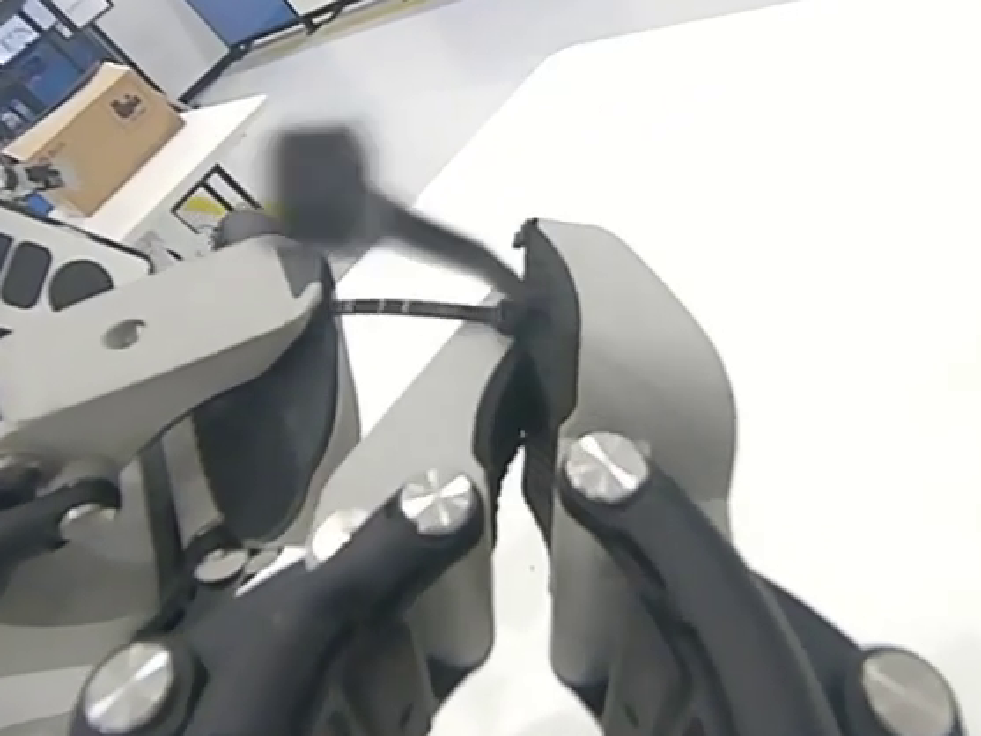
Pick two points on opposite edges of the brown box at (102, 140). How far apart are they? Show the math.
Real size ≈ 17.7 cm
Endpoints: (66, 103), (133, 172)
Apparent size = sqrt((133 - 66)^2 + (172 - 103)^2) = 96 px
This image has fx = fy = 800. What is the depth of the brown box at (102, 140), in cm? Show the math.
Distance = focal length * real size / apparent size = 800 * 17.7 / 96 = 147.5 cm
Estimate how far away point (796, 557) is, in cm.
25.8
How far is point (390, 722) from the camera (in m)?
0.081
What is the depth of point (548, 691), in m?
0.273
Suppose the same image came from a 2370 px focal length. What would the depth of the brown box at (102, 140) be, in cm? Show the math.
Distance = focal length * real size / apparent size = 2370 * 17.7 / 96 = 437.0 cm
